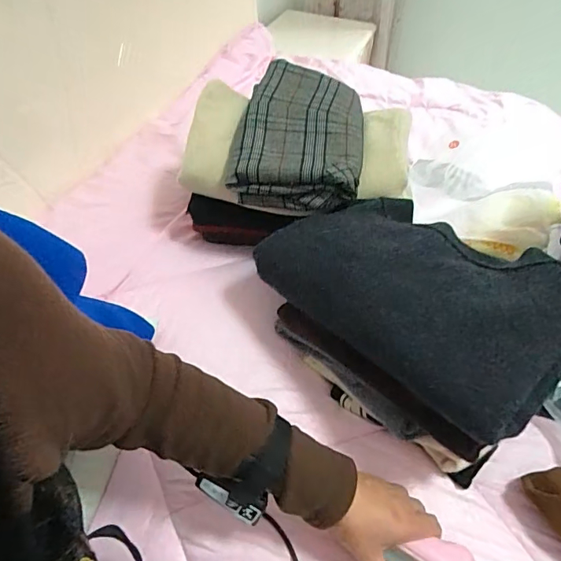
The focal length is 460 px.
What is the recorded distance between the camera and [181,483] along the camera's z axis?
0.526 metres

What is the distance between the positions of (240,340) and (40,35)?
643 millimetres

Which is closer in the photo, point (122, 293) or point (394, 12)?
point (122, 293)

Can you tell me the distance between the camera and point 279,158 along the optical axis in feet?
2.091

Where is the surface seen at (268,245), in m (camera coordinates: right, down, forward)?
(-0.016, -0.048, 0.605)

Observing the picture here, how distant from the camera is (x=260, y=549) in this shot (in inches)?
19.14

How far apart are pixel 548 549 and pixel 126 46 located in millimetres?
1280

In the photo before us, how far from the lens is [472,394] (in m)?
0.425

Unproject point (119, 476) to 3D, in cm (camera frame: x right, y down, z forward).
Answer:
(-18.3, 22.0, 52.9)

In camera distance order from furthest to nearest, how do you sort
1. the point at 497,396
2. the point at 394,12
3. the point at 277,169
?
the point at 394,12, the point at 277,169, the point at 497,396

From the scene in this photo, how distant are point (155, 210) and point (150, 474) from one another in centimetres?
47.4

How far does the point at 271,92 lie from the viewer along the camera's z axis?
0.704m

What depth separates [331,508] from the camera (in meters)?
0.426

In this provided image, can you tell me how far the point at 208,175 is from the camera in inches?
25.58

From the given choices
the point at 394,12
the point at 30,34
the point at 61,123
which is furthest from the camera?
the point at 394,12

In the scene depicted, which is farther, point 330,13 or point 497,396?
point 330,13

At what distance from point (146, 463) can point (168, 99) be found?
84.6 cm

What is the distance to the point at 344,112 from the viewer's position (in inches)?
27.53

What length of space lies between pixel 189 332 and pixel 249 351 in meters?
0.093

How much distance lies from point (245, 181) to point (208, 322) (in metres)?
0.208

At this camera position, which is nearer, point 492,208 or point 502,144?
point 492,208

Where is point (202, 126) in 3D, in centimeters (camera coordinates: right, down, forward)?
(-11.8, -23.3, 68.8)

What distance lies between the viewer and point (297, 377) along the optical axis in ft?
2.044
